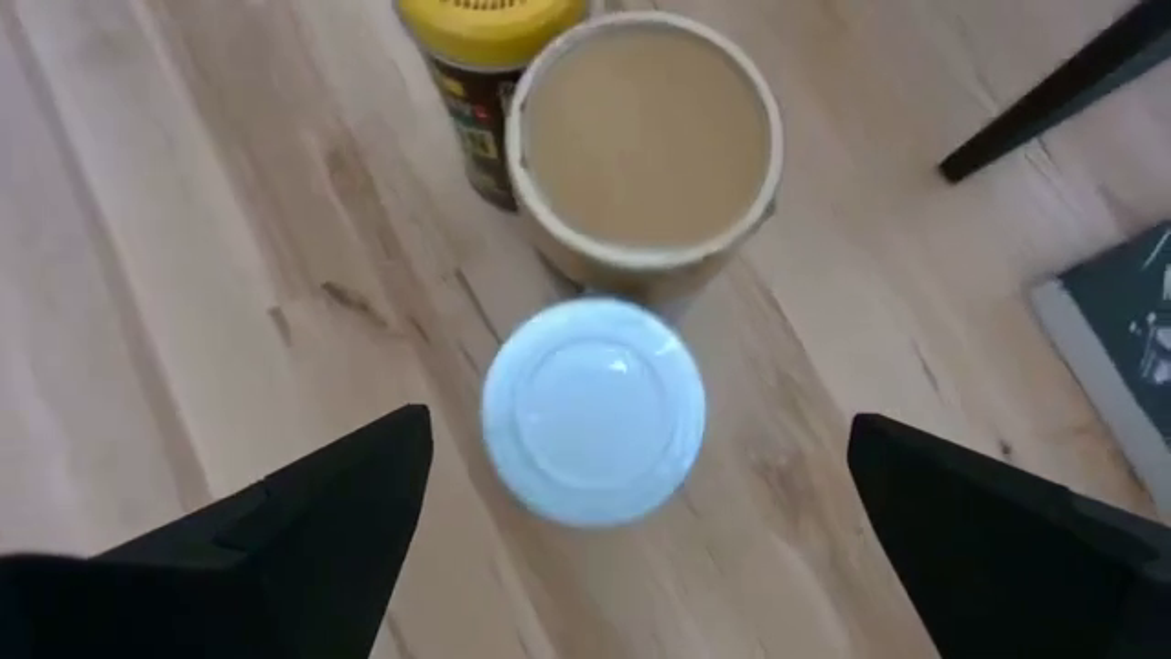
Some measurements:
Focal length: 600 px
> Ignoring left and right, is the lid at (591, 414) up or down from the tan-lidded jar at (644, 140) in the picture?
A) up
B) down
B) down
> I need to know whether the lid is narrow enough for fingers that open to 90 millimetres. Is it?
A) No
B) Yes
B) Yes
